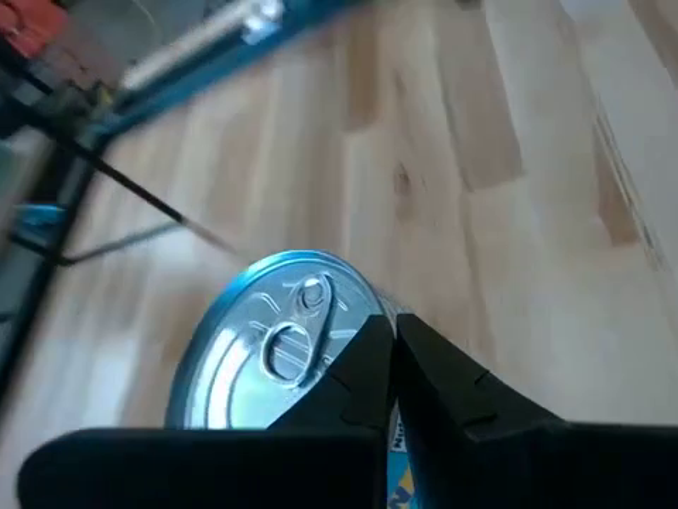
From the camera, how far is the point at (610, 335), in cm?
20.7 cm
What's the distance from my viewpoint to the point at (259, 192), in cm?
41.4 cm
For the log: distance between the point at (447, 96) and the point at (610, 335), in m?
0.213 m
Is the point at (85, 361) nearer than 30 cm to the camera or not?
No
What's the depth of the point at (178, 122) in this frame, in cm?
58.3 cm
